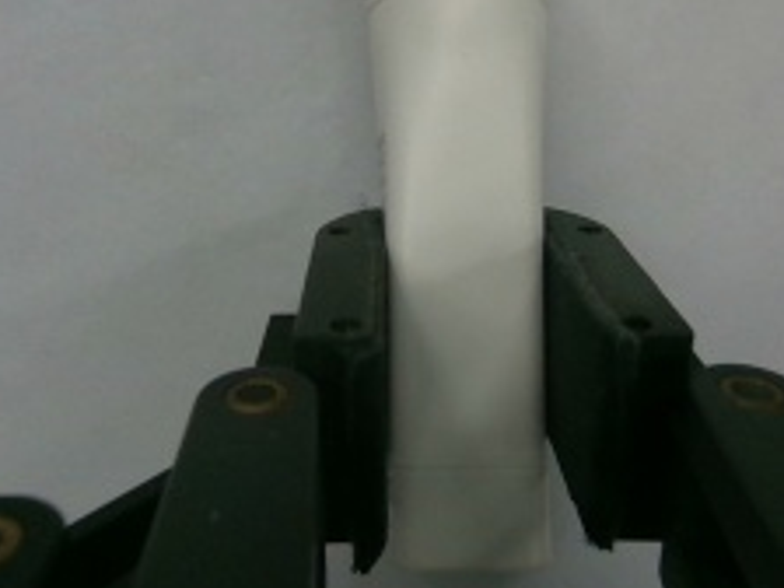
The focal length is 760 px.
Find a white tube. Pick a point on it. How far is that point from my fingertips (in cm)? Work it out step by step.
Where the fingertips would meet: pixel (464, 264), depth: about 11.2 cm
White tube: pixel (463, 152), depth: about 7.9 cm
Ahead = object depth - fingertip depth = 7.9 - 11.2 = -3.3 cm
Right of the fingertips: about -0.3 cm
Down from the fingertips: about -1.4 cm
Distance = sqrt(ahead^2 + right^2 + down^2) = sqrt((-3.3)^2 + (-0.3)^2 + (-1.4)^2) = 3.6 cm
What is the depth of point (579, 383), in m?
0.07
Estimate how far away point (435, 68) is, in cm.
8.0
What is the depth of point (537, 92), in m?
0.08
